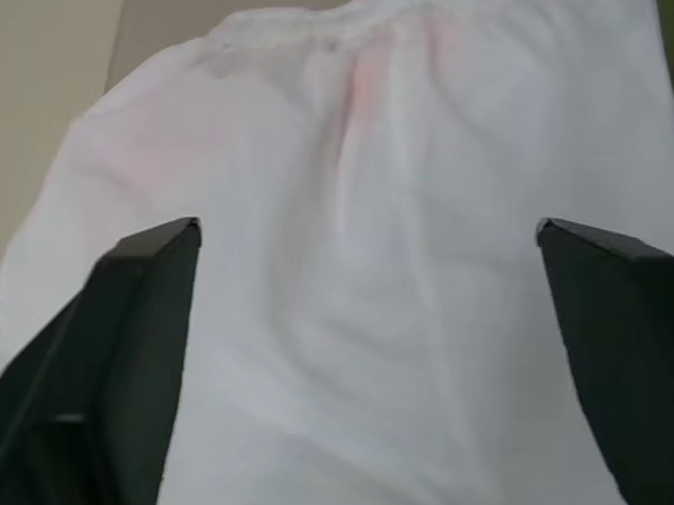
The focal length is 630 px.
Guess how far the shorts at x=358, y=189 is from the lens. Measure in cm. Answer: It's about 24.2 cm away.
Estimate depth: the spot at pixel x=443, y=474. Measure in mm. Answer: 199 mm or so.
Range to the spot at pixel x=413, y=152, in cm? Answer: The camera is 23.9 cm from the spot at pixel x=413, y=152.
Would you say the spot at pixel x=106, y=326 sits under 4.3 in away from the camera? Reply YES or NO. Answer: YES
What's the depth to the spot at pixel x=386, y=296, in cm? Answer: Around 22.3 cm.
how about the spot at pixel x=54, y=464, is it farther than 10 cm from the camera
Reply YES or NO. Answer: NO
